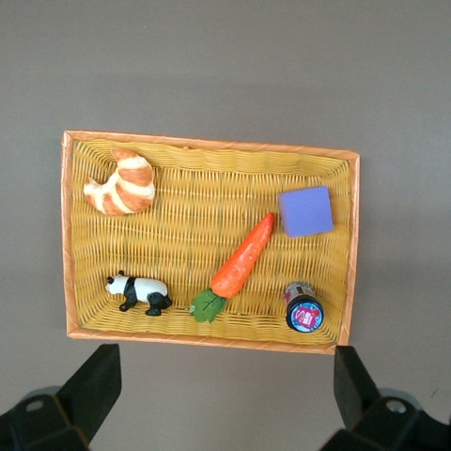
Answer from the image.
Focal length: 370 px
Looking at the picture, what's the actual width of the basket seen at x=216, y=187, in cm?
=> I'd estimate 27.9 cm.
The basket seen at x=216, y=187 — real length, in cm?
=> Best guess, 39.7 cm.
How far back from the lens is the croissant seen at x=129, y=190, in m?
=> The camera is 0.492 m from the croissant seen at x=129, y=190.
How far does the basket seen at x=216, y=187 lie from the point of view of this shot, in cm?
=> 54.3 cm.
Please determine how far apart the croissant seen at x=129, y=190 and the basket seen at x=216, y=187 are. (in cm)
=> About 12.5 cm.
